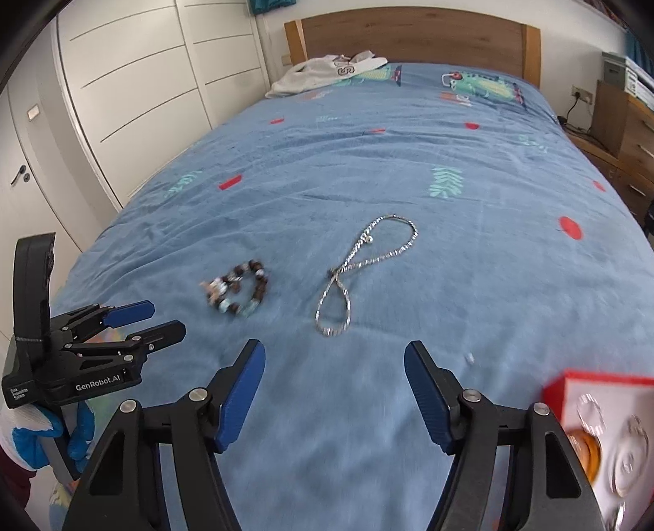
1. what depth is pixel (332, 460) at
136 mm
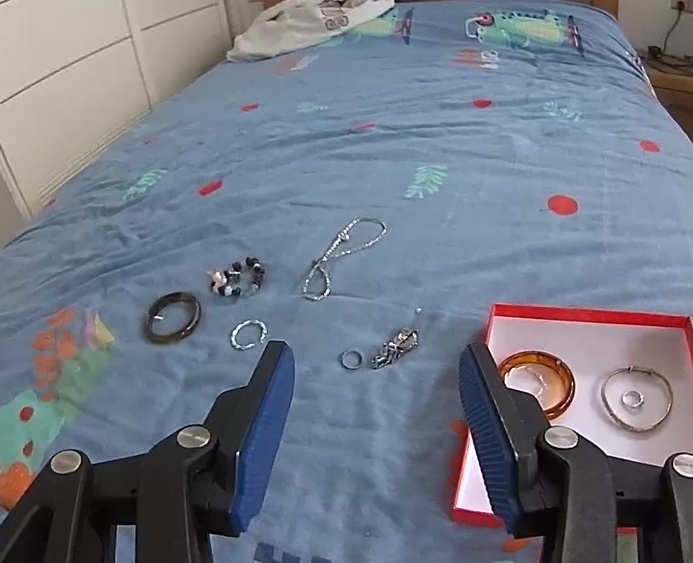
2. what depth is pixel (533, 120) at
755 mm
